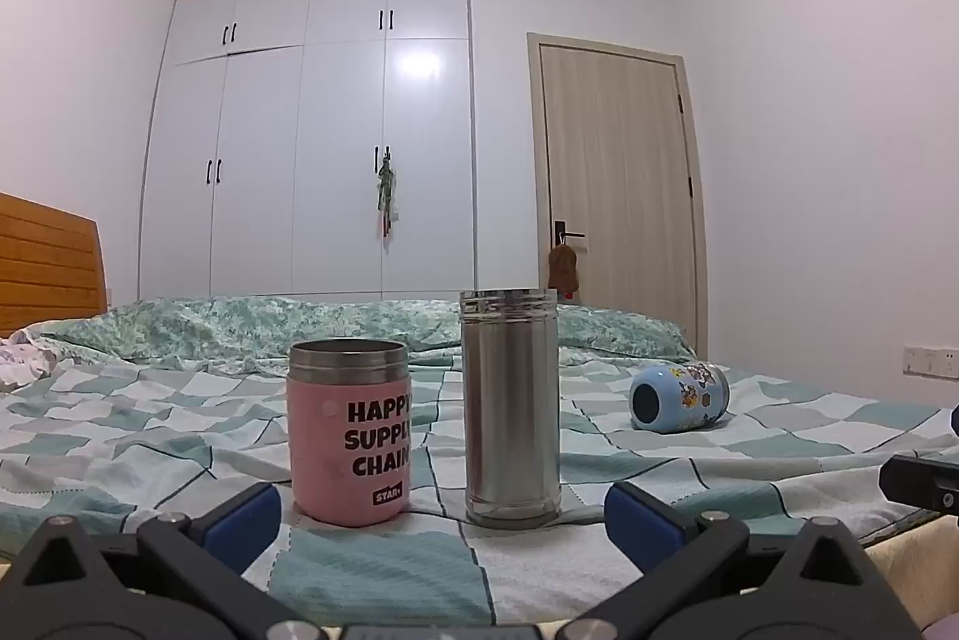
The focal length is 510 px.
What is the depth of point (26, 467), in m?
0.299
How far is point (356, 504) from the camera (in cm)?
29.8
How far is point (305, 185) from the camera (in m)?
2.236
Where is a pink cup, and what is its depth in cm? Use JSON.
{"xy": [351, 431], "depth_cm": 29.2}
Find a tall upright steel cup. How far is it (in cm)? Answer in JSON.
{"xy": [511, 408], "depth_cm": 29.8}
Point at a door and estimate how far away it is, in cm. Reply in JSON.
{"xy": [615, 179], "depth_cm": 232.8}
